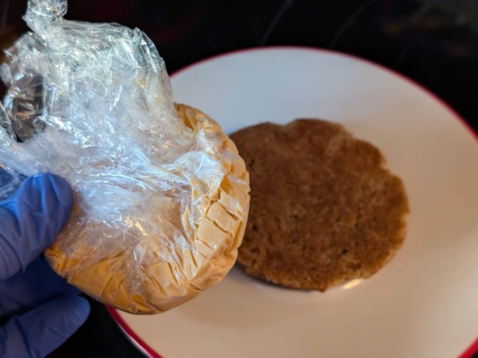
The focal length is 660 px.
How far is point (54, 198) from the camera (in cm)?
26.1
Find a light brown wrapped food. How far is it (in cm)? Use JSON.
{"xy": [170, 252], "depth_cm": 26.1}
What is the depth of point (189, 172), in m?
0.268
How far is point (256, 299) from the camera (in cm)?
32.6
